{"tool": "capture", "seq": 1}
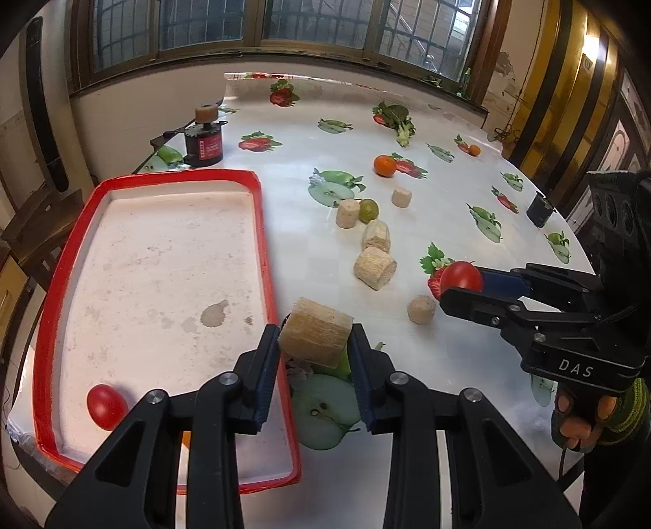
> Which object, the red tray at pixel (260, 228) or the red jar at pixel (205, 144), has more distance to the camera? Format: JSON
{"result": "red jar"}
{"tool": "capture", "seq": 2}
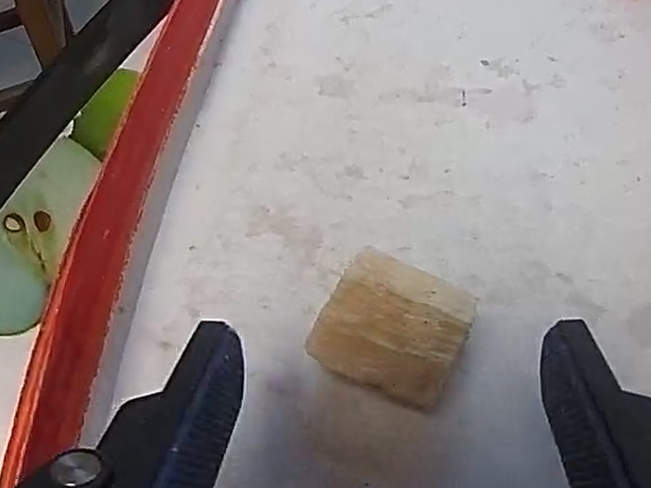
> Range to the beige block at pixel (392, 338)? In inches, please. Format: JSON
{"result_in": 5.4}
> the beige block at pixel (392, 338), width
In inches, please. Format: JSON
{"result_in": 1.2}
